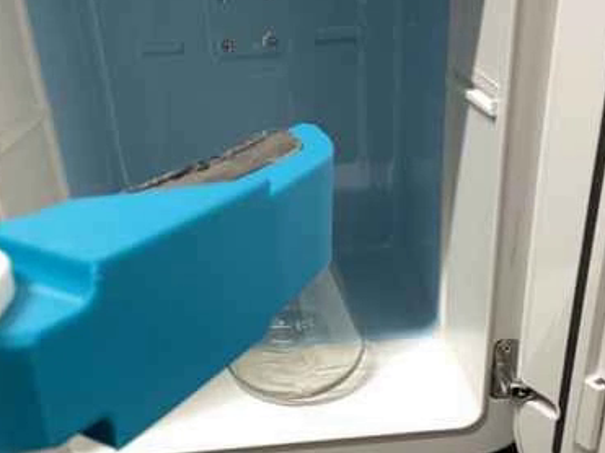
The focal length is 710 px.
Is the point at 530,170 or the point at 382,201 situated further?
the point at 382,201

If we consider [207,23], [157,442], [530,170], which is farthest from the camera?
[207,23]

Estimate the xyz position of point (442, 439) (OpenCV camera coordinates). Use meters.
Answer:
(0.074, 0.112, 0.367)

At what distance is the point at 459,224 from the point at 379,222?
0.15 meters

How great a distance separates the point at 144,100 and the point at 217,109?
0.05 meters

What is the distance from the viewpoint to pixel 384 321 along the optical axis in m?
0.45

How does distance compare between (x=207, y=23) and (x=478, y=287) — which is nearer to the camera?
(x=478, y=287)

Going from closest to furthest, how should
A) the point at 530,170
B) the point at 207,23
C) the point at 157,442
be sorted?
1. the point at 530,170
2. the point at 157,442
3. the point at 207,23

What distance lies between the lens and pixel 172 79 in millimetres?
458

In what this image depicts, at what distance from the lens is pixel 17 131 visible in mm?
343

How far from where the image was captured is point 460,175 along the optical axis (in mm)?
366

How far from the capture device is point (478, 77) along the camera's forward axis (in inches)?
12.87

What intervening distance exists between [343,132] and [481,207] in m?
0.17

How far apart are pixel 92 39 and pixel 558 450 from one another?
0.34 meters

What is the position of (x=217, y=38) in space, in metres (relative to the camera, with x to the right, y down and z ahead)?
(-0.053, -0.116, 0.453)

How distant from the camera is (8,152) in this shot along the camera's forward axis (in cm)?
33.5

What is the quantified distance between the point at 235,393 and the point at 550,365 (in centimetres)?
17.4

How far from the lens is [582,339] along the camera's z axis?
0.30 metres

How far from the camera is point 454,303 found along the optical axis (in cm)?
39.5

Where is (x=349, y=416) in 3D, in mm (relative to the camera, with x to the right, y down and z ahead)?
(26, 103, 376)

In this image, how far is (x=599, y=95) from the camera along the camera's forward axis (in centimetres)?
26.7

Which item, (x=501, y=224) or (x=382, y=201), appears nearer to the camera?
(x=501, y=224)
